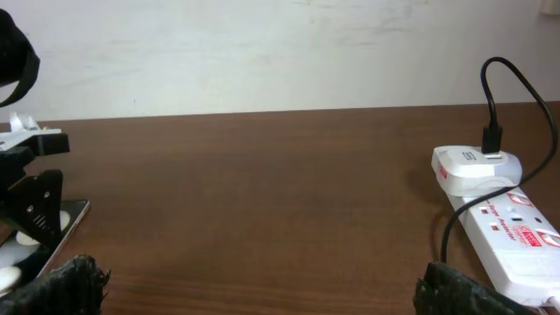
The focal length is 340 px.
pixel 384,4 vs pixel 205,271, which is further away Pixel 384,4
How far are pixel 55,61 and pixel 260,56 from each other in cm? About 38.8 centimeters
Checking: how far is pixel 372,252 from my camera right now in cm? About 32.1 centimeters
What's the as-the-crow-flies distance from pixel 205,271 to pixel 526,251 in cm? About 26.9 centimeters
